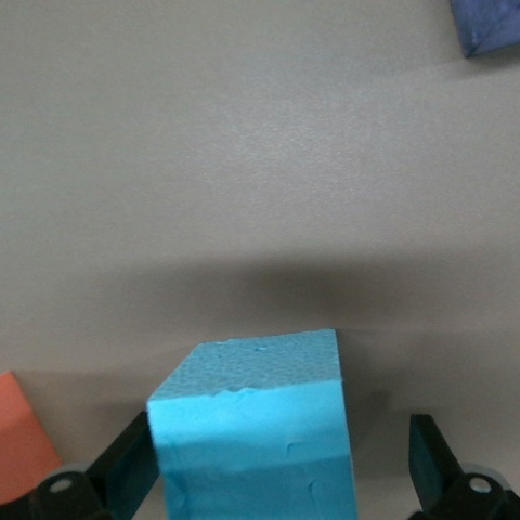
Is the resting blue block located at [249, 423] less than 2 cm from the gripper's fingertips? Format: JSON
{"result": false}
